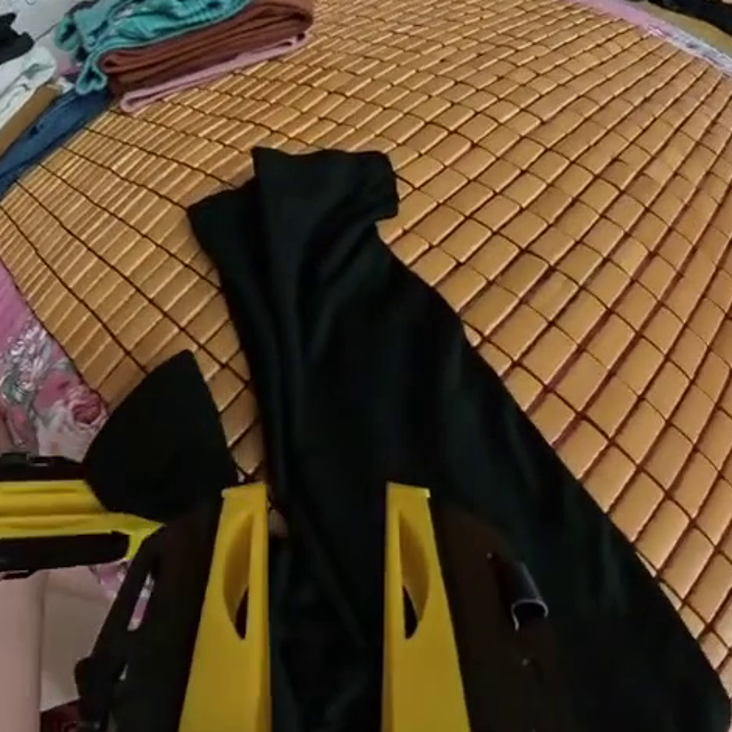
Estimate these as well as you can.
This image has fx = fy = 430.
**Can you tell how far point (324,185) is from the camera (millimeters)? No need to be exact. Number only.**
331

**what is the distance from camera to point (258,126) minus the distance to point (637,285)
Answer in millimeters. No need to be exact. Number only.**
124

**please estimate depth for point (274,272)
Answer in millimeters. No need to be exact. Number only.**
290

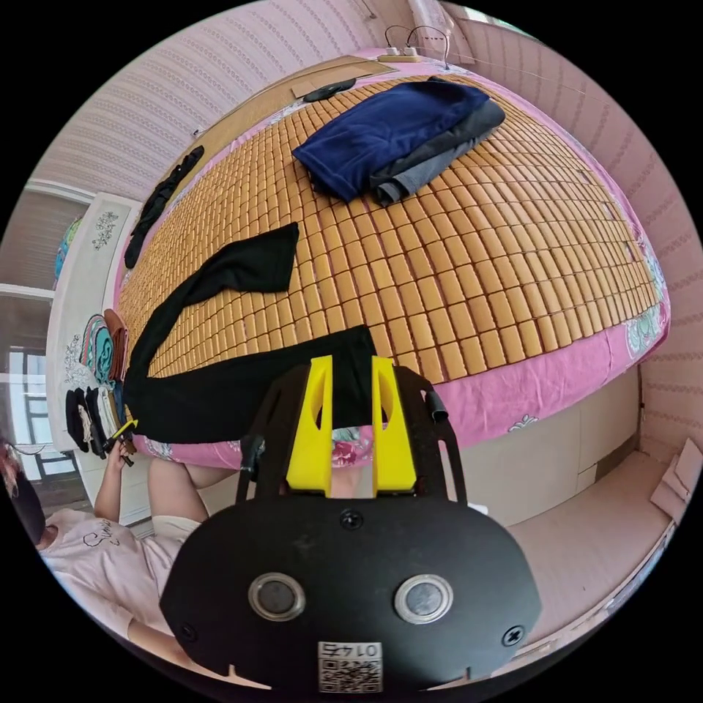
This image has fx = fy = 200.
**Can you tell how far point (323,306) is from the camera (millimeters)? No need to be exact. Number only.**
251

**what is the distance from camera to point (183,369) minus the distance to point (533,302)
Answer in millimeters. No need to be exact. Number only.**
194

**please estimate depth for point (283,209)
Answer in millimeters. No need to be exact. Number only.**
286

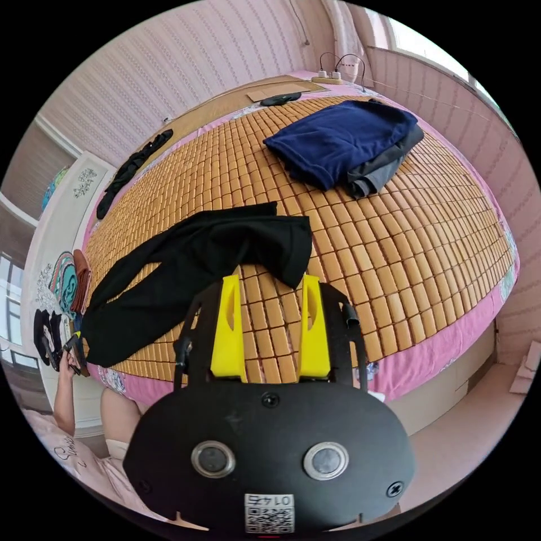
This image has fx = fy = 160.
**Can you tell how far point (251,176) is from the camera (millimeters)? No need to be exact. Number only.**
297

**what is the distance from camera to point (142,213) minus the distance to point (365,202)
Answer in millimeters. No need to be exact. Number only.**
187

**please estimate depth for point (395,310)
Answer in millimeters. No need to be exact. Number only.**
168

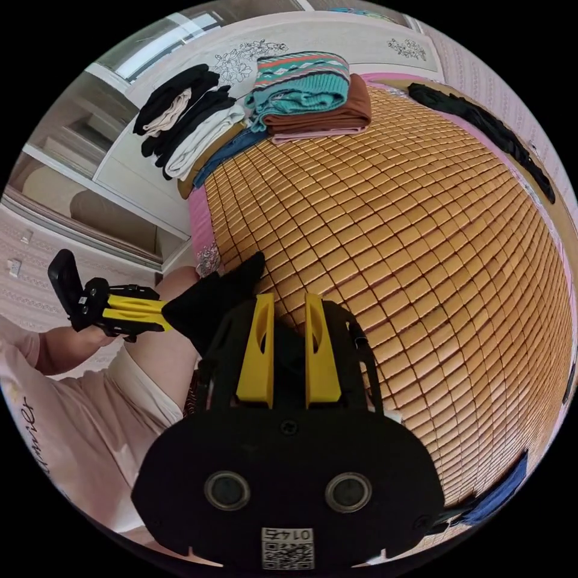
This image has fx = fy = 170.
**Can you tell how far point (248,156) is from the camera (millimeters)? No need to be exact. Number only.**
378

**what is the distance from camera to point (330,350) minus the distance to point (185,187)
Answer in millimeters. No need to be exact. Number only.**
-371

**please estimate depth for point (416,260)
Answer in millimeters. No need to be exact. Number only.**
195

